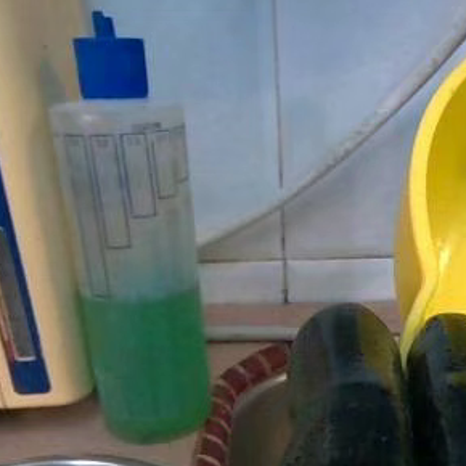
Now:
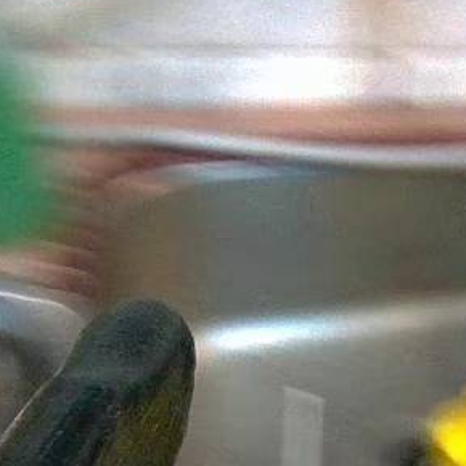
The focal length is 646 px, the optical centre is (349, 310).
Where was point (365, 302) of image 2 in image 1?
out of view
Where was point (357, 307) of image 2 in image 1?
out of view
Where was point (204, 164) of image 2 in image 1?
hidden
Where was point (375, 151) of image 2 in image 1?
out of view
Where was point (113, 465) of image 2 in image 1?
on the gripper
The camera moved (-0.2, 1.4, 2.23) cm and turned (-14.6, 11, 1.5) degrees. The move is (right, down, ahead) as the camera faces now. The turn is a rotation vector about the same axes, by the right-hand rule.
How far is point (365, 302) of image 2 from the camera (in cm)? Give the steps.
Match in image 1: out of view, so can't triangulate
Depth ≈ 51.0 cm
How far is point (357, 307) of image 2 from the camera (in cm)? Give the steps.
Match in image 1: out of view, so can't triangulate
Depth ≈ 50.9 cm
